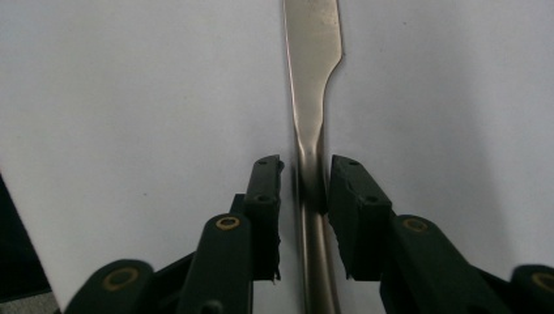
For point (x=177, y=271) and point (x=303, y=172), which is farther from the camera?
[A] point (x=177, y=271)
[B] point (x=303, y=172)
B
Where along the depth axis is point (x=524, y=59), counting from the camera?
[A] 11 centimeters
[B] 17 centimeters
A
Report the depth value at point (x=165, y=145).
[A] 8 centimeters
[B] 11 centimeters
B
